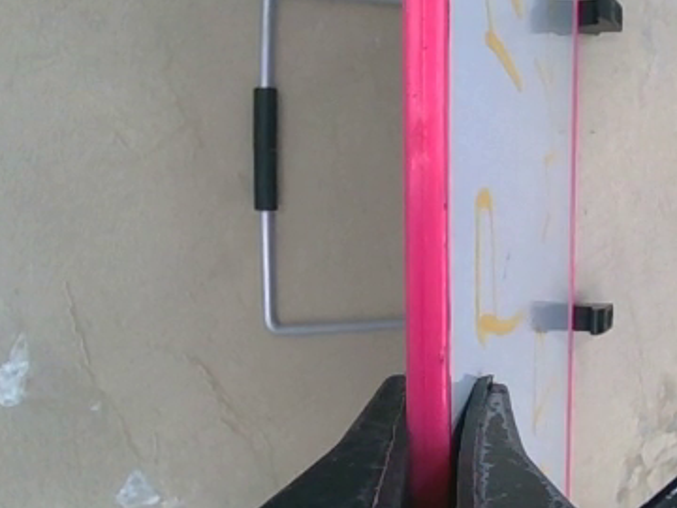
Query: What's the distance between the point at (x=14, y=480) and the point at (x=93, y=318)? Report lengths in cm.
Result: 7.2
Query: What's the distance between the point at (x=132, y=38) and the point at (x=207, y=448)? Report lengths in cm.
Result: 17.7
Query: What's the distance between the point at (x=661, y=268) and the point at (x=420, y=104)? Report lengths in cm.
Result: 36.4
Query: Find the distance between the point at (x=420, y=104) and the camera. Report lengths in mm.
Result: 106
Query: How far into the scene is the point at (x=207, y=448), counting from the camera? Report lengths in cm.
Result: 37.3
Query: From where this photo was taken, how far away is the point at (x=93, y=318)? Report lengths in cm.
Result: 35.5
